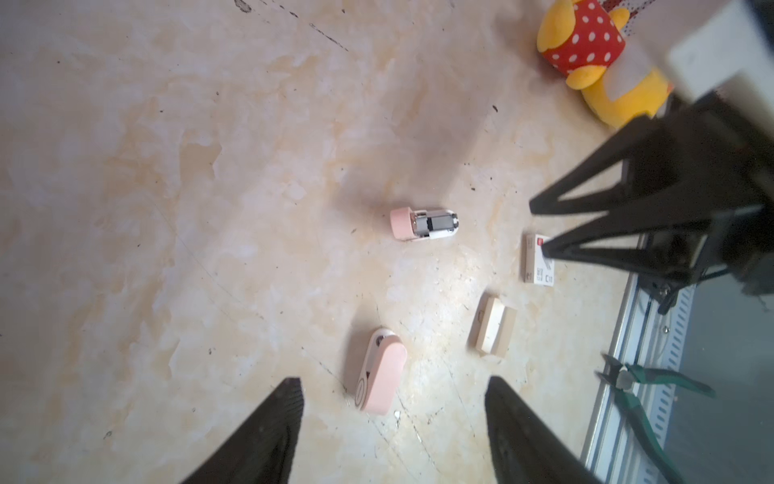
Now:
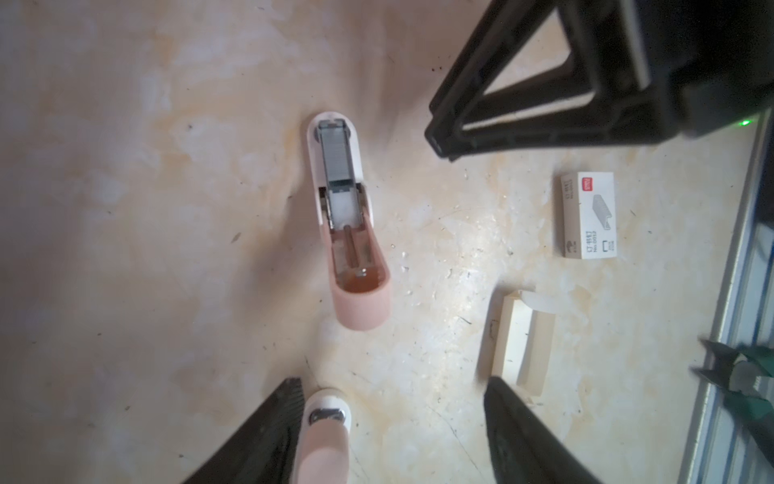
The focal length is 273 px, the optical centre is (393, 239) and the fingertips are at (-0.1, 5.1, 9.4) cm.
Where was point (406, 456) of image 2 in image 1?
[422, 382]
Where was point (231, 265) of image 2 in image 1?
[348, 245]
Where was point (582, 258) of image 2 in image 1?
[534, 283]
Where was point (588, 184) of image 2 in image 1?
[540, 242]
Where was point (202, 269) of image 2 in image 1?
[333, 244]
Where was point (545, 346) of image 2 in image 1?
[508, 333]
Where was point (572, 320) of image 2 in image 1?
[526, 322]
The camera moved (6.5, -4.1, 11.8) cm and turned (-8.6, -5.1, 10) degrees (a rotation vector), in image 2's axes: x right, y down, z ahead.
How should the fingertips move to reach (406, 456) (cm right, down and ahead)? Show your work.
Same point in image 1: (422, 382)
Lens distortion: small
Corrected for the turn = (422, 382) rotated by (8.6, 5.1, -10) degrees = (464, 327)
Parallax in y = 327 - 456 = -129 px
Pixels from centre = 327 - 239 = 88 px
Depth = (focal length * move down - pixels from centre * move ahead) / parallax = (273 * (-4.1) - 88 * 11.8) / (-129) = (-1119.3 - 1038.4) / (-129) = -2157.7 / (-129) = 16.7 cm
Right of the camera ~ 0.8 cm
Down from the camera ~ 12.4 cm
From the fingertips = (right, down, depth) - fingertips = (0.8, 12.4, 16.7) - (-0.1, 5.1, 9.4) = (0.9, 7.3, 7.3) cm
Is that point where the fingertips would close? no
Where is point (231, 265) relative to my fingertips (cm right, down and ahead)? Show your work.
Same point in image 1: (348, 245)
Lens distortion: small
Corrected for the turn = (348, 245) rotated by (8.6, 5.1, -10) degrees = (371, 210)
Parallax in x = 371 - 231 = 140 px
Pixels from centre = 371 - 393 = -22 px
Depth = (focal length * move right - pixels from centre * move ahead) / parallax = (273 * 6.5 - (-22) * 11.8) / 140 = (1774.5 - (-259.6)) / 140 = 2034.1 / 140 = 14.5 cm
Right of the camera = (x - centre x) * depth / focal length = (231 - 393) * 14.5 / 273 = -8.6 cm
Down from the camera = (y - centre y) * depth / focal length = (265 - 239) * 14.5 / 273 = 1.4 cm
From the fingertips = (right, down, depth) - fingertips = (-8.6, 1.4, 14.5) - (-0.1, 5.1, 9.4) = (-8.5, -3.7, 5.1) cm
Is that point where the fingertips would close? no
